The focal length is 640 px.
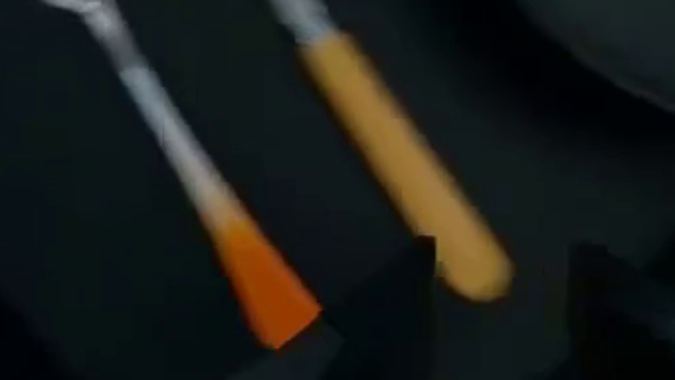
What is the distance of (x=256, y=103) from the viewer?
0.635 ft

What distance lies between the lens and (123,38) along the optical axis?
19.0cm

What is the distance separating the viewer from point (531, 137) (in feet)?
0.663

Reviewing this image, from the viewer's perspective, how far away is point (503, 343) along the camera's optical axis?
0.195 m

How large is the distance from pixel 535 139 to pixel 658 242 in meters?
0.056

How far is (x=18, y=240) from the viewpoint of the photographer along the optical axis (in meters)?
0.184

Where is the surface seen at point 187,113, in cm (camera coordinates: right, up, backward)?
(-4.1, 2.2, -19.1)

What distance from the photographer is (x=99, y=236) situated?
18.6 centimetres

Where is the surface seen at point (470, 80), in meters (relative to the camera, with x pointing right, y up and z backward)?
(0.043, 0.035, -0.201)

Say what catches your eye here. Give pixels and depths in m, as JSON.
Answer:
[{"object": "fork", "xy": [183, 157], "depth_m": 0.189}]

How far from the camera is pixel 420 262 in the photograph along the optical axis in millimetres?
97

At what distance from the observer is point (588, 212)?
0.201 m

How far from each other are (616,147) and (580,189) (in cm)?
2.0

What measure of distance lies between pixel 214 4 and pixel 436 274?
0.338 feet
